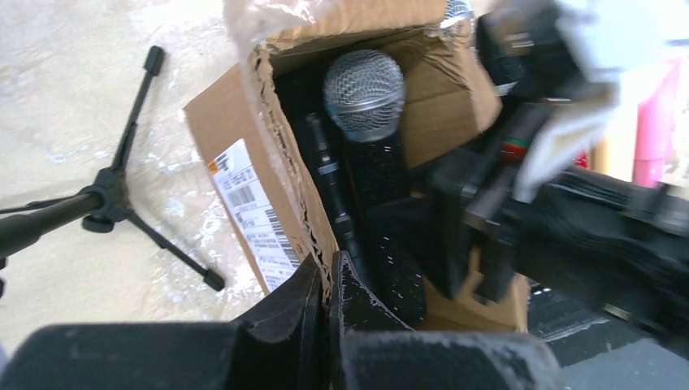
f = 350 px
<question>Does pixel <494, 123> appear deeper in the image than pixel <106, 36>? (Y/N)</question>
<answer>N.</answer>
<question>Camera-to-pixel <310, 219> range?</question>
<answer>Approximately 12.7 cm.</answer>
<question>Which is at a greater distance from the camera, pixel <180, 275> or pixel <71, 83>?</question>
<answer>Pixel <180, 275>.</answer>
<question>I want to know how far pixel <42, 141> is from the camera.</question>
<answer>Approximately 28.5 cm.</answer>
